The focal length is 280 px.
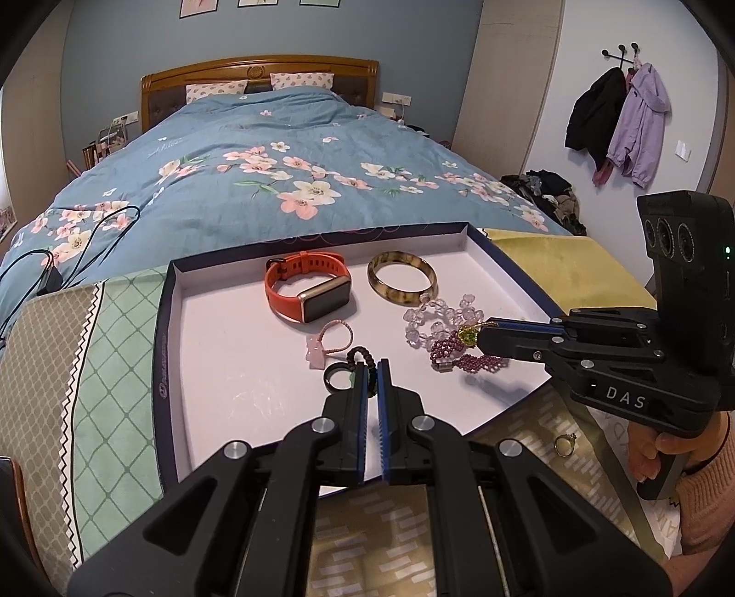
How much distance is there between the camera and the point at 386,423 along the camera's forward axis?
82 millimetres

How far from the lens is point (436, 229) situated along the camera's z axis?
0.285 meters

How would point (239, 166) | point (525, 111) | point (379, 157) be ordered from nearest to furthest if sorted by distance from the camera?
point (239, 166) < point (379, 157) < point (525, 111)

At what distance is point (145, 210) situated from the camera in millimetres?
398

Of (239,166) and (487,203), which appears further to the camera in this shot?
(487,203)

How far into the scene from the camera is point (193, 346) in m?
0.167

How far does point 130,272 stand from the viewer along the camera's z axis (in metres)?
0.288

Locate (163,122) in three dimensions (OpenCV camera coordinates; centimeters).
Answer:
(-115.7, -97.3, 103.5)

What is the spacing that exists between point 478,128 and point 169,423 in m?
2.610

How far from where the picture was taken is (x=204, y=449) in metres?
0.120

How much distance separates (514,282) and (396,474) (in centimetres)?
24.0

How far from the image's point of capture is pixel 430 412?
162 mm

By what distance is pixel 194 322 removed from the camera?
18.2 centimetres

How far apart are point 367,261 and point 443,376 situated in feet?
0.415

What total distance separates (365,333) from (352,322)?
1.3 cm

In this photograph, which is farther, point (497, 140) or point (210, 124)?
point (497, 140)

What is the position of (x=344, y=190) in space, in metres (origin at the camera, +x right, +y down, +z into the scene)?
(-0.052, -0.213, 0.542)

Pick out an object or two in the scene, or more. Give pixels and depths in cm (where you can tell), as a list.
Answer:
- floral duvet [285, 174]: 53.4 cm
- tortoiseshell bangle [402, 277]
- black ring [337, 379]
- clear bead bracelet [436, 319]
- pink charm band [333, 339]
- gold ring [564, 444]
